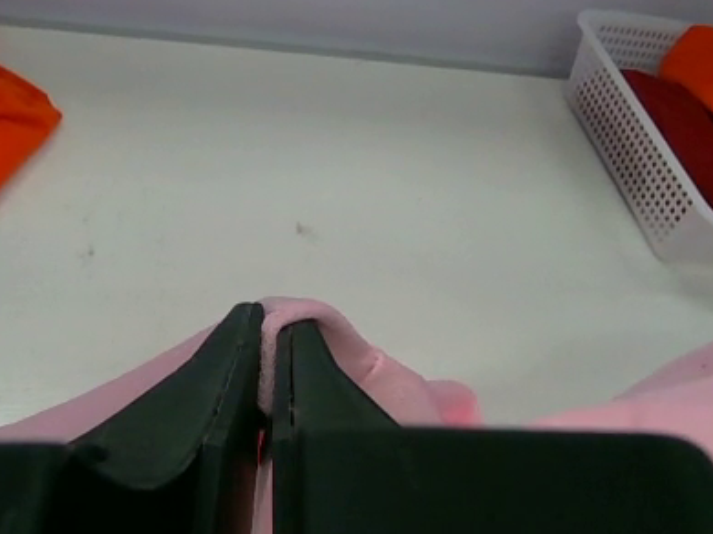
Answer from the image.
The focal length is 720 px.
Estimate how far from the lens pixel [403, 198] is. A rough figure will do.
It's roughly 729 millimeters from the lens.
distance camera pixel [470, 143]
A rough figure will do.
Approximately 817 millimeters.
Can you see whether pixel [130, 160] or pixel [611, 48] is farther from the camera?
It's pixel [611, 48].
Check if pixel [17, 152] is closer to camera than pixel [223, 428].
No.
